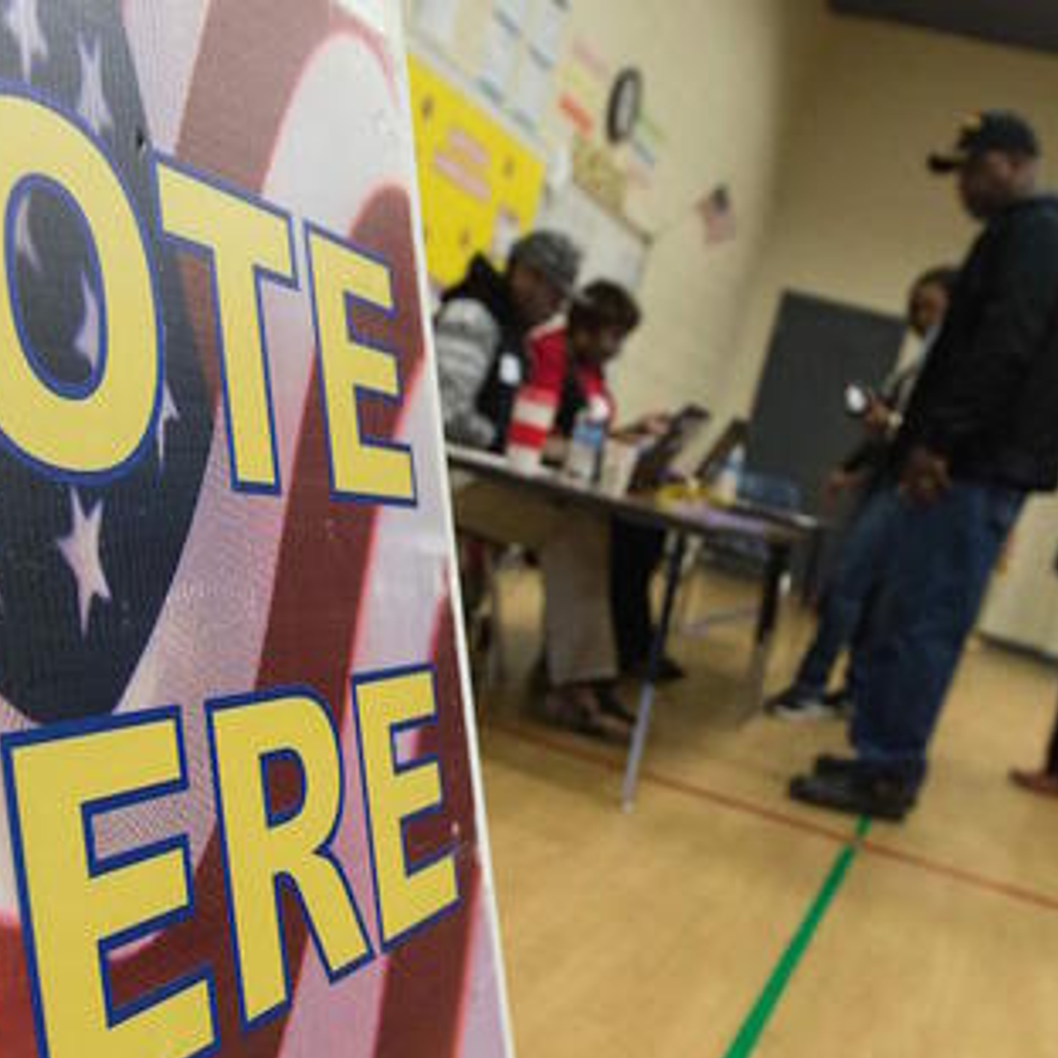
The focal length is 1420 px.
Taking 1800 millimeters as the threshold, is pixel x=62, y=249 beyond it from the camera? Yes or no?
No
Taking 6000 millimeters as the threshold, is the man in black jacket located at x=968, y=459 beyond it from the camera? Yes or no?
No
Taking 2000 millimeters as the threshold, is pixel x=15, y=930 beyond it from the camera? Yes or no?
No
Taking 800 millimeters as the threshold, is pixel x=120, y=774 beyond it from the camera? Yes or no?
Yes
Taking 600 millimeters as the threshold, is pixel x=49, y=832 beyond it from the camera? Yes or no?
Yes
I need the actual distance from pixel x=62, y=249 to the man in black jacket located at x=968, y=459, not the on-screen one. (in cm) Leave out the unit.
260.1
